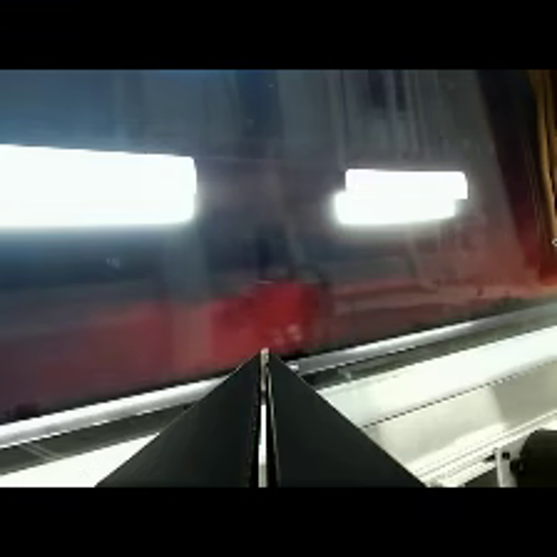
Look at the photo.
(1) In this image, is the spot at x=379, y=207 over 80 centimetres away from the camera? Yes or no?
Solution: no
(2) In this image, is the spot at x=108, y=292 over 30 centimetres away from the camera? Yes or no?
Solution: yes
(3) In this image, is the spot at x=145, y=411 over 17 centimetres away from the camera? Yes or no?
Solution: yes
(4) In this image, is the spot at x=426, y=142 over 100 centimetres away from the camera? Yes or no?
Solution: no
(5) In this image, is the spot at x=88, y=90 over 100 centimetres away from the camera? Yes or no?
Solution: no
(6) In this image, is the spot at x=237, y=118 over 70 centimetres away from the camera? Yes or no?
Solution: no
